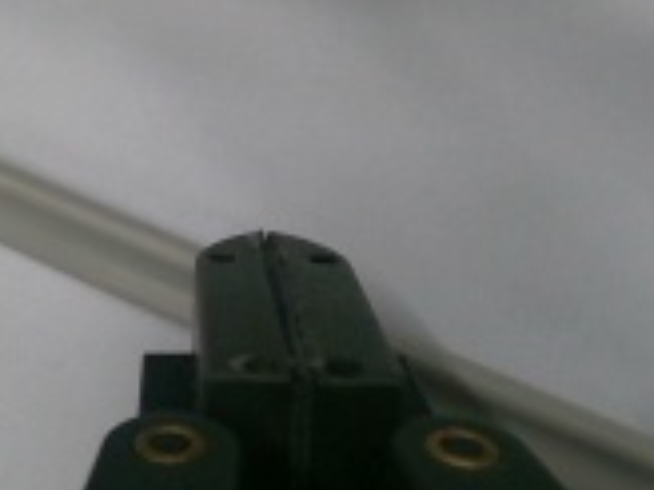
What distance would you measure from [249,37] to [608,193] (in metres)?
0.06

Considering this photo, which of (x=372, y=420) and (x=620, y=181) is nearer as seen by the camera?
(x=372, y=420)

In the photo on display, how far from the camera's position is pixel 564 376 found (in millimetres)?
115

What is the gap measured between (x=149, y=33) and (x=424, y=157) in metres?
0.04

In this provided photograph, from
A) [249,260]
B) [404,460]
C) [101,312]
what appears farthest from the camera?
[101,312]

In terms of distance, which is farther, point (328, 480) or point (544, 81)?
point (544, 81)

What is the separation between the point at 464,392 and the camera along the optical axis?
0.11 m

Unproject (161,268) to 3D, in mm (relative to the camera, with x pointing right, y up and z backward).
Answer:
(-23, -3, -116)

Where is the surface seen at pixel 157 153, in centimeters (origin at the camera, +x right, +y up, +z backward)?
(-2.4, 1.3, -12.2)

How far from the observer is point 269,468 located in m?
0.07

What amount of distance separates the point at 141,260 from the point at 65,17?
4.3cm

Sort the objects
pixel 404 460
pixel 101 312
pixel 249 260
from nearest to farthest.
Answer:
pixel 404 460
pixel 249 260
pixel 101 312

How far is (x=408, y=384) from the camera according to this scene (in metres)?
0.08

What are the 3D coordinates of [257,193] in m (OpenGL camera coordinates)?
(-0.010, 0.007, -0.121)

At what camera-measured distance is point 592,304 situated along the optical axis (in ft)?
0.39

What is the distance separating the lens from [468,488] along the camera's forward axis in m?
0.07

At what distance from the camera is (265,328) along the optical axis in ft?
0.26

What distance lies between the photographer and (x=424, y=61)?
0.426 ft

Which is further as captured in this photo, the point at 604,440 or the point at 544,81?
the point at 544,81

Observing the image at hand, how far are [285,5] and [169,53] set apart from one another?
1.9 centimetres

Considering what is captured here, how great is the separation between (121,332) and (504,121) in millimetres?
61

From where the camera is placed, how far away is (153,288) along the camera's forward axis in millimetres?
115
